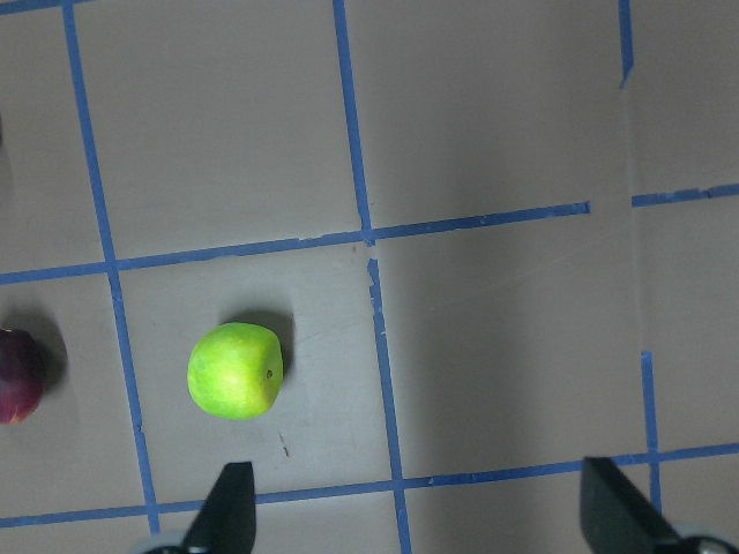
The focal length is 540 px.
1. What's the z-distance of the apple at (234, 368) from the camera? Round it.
around 43 cm
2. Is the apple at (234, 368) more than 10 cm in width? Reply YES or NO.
NO
